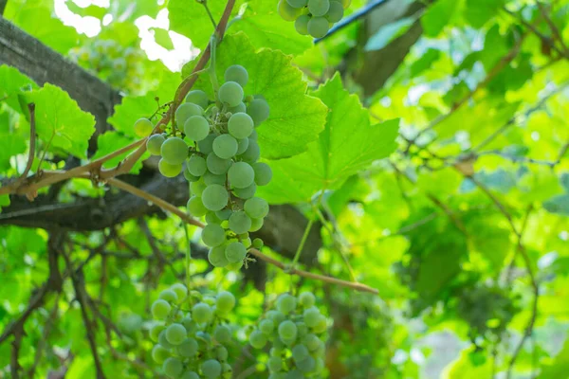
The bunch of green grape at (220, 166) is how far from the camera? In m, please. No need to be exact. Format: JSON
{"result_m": 0.44}
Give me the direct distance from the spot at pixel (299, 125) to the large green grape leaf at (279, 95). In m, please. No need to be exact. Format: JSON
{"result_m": 0.03}
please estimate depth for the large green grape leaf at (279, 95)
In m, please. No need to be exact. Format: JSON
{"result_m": 0.51}
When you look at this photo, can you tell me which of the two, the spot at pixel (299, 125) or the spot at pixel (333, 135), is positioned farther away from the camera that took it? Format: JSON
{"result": "spot at pixel (333, 135)"}
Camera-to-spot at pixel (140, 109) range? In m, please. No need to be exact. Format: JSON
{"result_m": 0.64}
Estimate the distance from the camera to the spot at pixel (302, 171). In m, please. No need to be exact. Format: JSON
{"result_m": 0.66}
